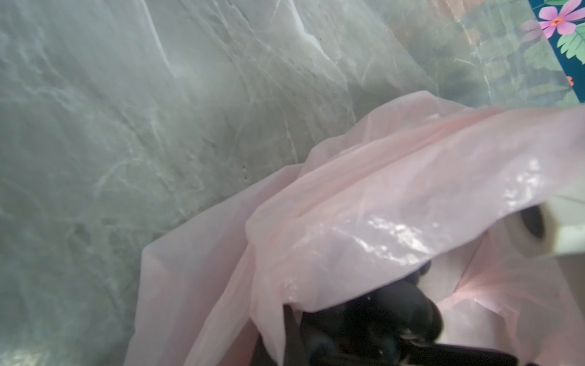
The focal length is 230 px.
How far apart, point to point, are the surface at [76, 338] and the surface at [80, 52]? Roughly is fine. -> 4 inches
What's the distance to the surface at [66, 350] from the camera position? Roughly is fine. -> 3 inches
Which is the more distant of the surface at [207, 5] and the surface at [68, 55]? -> the surface at [207, 5]
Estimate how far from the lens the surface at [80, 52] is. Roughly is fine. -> 3 inches
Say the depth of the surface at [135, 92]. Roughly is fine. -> 3 inches
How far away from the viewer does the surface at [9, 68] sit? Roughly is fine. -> 3 inches
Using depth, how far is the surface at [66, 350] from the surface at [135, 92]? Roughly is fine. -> 4 inches
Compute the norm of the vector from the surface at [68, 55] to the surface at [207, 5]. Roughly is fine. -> 2 inches
